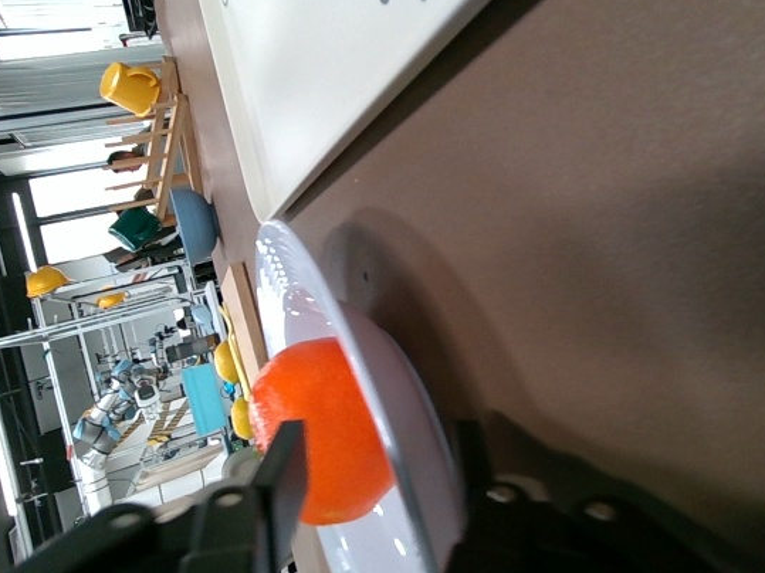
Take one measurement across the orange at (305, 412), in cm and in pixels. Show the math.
True size ≈ 6.6 cm
Edges: (280, 354), (353, 518)
Size in pixels = √((353 - 280)² + (518 - 354)²) = 180 px
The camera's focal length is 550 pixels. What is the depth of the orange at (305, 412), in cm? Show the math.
Depth = focal length · true size / size in pixels = 550 · 6.6 / 180 = 20.2 cm
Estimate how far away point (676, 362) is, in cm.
9.4
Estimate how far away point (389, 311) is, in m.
0.22
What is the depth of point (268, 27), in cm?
28.1
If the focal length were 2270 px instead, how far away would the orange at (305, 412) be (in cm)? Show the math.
Depth = focal length · true size / size in pixels = 2270 · 6.6 / 180 = 83.2 cm
